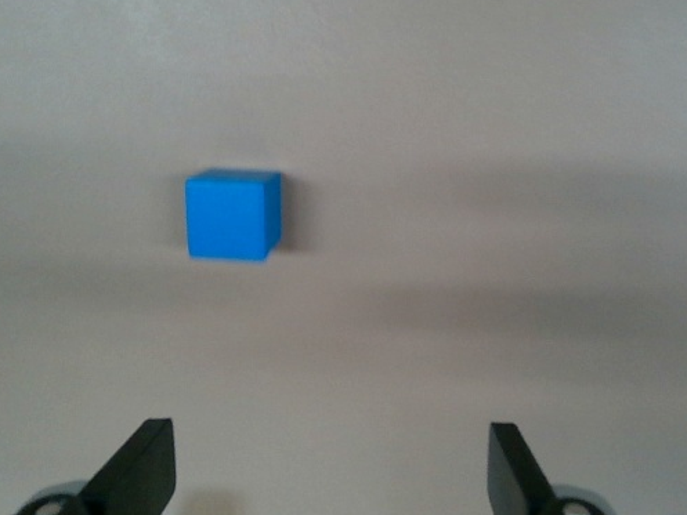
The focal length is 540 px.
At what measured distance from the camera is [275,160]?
14.33 inches

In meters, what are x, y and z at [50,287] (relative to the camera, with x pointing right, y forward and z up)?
(-0.217, 0.408, -0.022)

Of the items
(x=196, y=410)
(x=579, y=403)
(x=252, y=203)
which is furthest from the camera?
(x=196, y=410)

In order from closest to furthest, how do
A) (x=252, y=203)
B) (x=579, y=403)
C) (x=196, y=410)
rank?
1. (x=252, y=203)
2. (x=579, y=403)
3. (x=196, y=410)

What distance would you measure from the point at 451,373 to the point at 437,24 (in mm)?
248

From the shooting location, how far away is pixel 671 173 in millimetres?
344

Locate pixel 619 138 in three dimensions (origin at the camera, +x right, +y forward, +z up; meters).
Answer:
(0.183, 0.340, 0.078)

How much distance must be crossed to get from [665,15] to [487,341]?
245 millimetres

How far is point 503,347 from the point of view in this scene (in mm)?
394

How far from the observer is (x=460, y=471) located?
0.432 metres

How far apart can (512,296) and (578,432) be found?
0.428ft

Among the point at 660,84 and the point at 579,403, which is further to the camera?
the point at 579,403

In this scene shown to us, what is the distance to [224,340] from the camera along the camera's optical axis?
1.346 feet

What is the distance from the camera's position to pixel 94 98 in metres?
0.360

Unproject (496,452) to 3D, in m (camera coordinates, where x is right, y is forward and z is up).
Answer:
(0.040, 0.137, -0.050)

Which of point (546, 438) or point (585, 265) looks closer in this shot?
point (585, 265)

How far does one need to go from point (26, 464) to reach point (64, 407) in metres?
0.069

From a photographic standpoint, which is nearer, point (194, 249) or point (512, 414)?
point (194, 249)

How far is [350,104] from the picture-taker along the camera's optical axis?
1.140 ft

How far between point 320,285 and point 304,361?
6.3 centimetres

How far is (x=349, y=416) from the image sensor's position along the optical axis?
1.388 feet

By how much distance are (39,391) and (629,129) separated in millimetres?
479

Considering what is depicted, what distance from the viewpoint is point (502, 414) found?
412 mm
